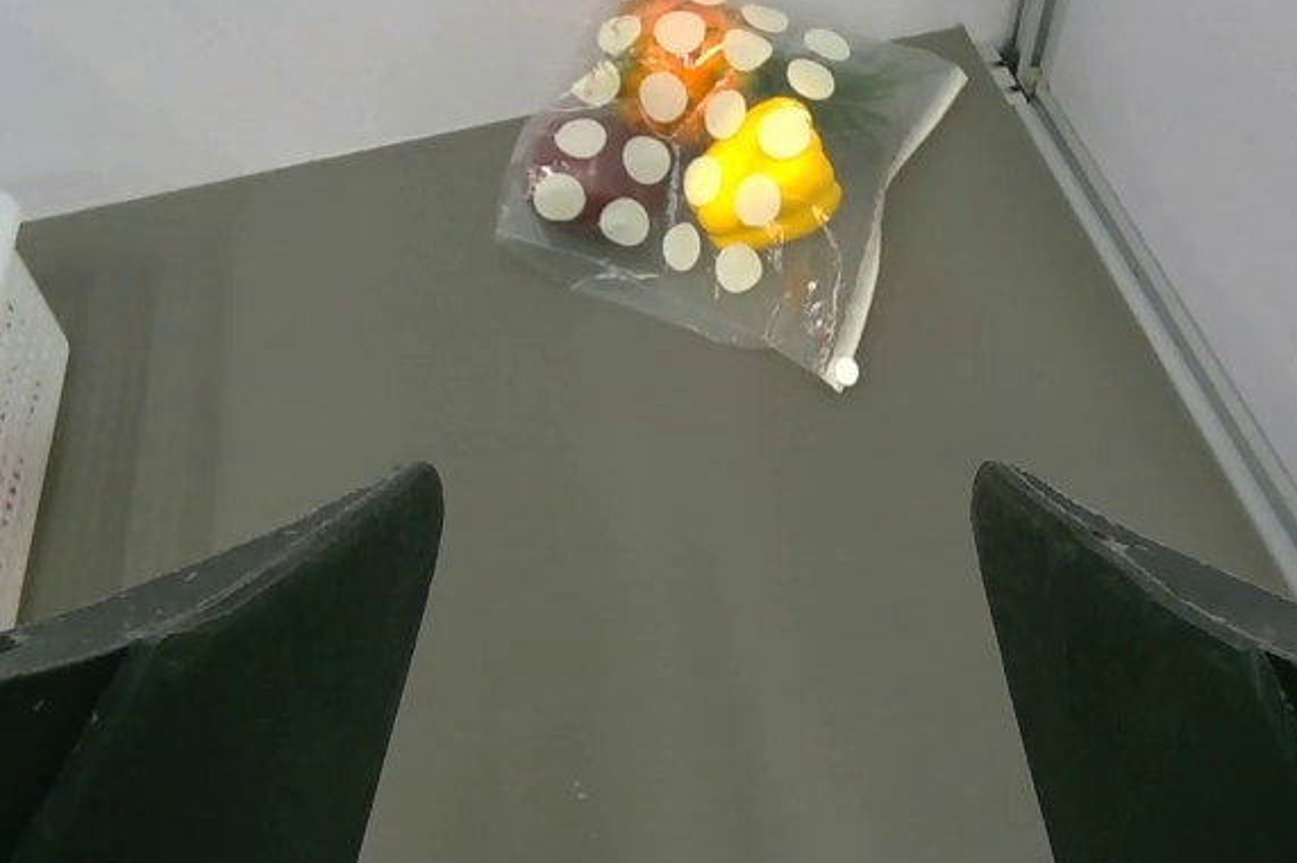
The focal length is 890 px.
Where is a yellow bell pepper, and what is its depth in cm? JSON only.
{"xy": [764, 189], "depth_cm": 51.1}
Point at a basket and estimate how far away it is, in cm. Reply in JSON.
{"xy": [32, 344], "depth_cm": 51.8}
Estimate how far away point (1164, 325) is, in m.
0.51
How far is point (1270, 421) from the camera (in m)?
0.47
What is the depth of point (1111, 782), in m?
0.10
